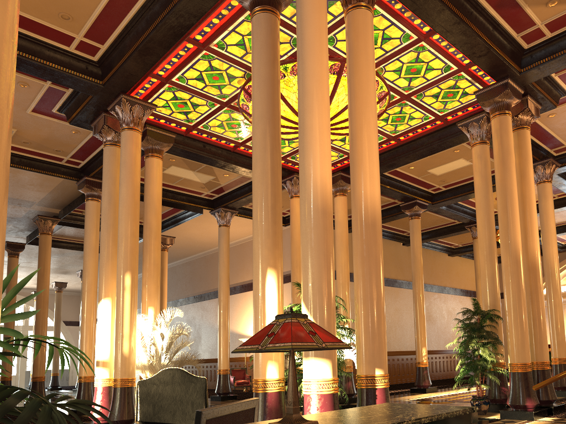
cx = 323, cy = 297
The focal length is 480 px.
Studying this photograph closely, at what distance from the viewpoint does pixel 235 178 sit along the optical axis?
43.7 ft

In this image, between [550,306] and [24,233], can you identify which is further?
[24,233]

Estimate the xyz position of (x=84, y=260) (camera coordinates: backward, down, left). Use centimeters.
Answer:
(-1202, -93, 592)

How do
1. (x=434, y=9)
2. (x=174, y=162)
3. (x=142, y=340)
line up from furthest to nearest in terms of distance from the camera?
(x=174, y=162) → (x=142, y=340) → (x=434, y=9)

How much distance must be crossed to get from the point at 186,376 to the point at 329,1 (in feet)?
19.0

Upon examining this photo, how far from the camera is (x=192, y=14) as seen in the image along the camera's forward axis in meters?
6.62

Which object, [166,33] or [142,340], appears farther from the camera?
[142,340]

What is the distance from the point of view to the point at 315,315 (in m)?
4.78

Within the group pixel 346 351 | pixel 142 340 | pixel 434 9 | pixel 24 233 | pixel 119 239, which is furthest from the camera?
pixel 24 233

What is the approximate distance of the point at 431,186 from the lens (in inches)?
575

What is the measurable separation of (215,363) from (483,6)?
1725 cm

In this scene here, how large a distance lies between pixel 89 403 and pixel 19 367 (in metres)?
33.9

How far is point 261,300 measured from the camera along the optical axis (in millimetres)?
5404

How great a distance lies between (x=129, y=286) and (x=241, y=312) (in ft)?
38.5

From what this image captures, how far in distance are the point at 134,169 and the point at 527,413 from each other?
7.96 metres

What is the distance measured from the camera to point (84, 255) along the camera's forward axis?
12.1 metres

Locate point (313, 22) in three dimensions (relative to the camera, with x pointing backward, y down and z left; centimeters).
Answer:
(-518, -297, 12)

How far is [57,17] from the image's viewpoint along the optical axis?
7.01 meters

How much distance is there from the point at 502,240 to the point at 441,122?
3608 mm

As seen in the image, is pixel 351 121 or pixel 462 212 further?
pixel 462 212

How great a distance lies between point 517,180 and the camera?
361 inches

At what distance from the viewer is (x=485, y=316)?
29.4ft

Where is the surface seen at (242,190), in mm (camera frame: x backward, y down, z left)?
(-14076, -3131, 2343)
